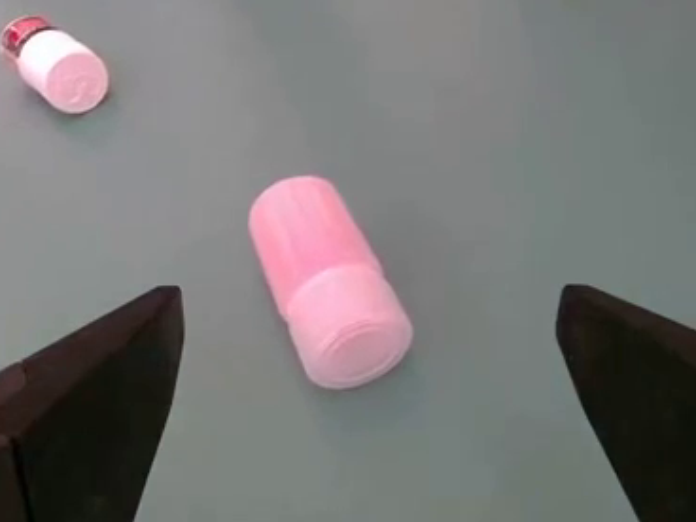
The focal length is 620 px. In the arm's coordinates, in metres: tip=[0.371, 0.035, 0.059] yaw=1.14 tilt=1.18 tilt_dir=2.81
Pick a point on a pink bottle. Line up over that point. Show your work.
Pink bottle: at (324, 280)
Spot straight below the gripper: (420, 473)
Error right in the picture ≈ -0.017 m
Error up in the picture ≈ 0.043 m
Picture right, in the arm's axes = (cos(yaw), sin(yaw)) = (cos(1.14), sin(1.14)) = (0.418, 0.909)
Picture up, in the arm's axes = (-sin(yaw), cos(yaw)) = (-0.909, 0.418)
Move = error right × picture right + error up × picture up = -0.017 × (0.418, 0.909) + 0.043 × (-0.909, 0.418) = (-0.046, 0.003) m
Goal = tip + move = (0.371, 0.035) + (-0.046, 0.003) = (0.325, 0.038) m
Distance to move = √((-0.046)² + 0.003²) = 0.046 m
Lined up before the move (within 0.02 m)? 0.046 ≥ 0.02, so no
